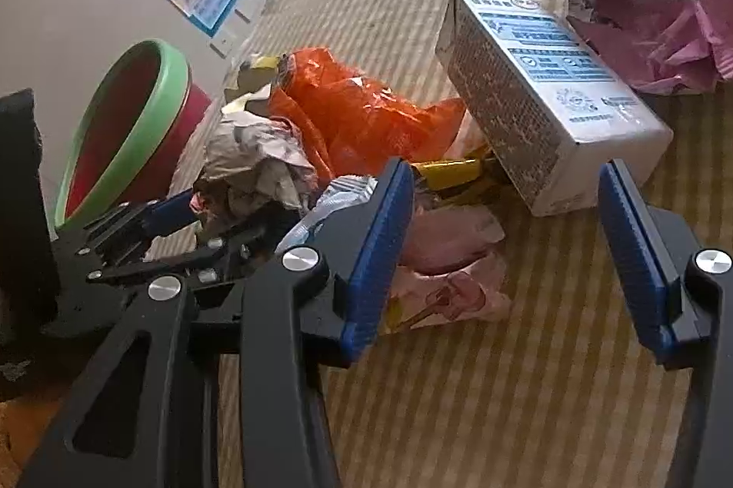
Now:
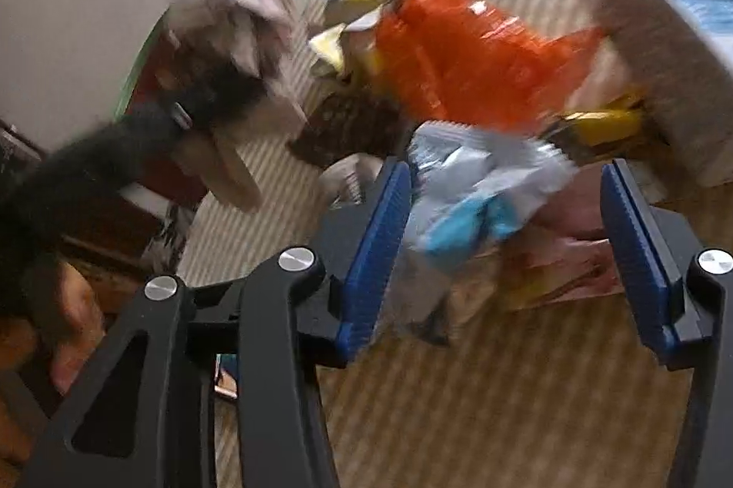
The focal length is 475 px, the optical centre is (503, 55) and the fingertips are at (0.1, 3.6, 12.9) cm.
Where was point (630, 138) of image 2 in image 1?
[477, 181]
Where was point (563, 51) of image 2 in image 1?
[436, 116]
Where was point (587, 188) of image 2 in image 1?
[446, 225]
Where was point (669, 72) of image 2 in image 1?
[501, 118]
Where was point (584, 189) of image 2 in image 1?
[442, 227]
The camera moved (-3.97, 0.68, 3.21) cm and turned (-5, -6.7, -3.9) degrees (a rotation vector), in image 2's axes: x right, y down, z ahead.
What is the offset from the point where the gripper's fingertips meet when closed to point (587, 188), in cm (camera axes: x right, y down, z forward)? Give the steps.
Same point in image 1: (446, 225)
Lens distortion: too large to triangulate
Depth ~ 15.1 cm
Right of the camera ~ 2.8 cm
Down from the camera ~ 4.4 cm
From the fingertips = (right, down, depth) - fingertips = (2.8, 4.4, 15.1) - (0.1, 3.6, 12.9) = (2.7, 0.8, 2.2) cm
If I closed now, would that point be between the fingertips? no
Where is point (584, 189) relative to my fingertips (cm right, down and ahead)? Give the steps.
Same point in image 1: (442, 227)
Lens distortion: too large to triangulate
Depth ~ 15.1 cm
Right of the camera ~ 2.7 cm
Down from the camera ~ 4.4 cm
From the fingertips = (right, down, depth) - fingertips = (2.7, 4.4, 15.1) - (0.1, 3.6, 12.9) = (2.6, 0.8, 2.2) cm
If I closed now, would that point be between the fingertips? no
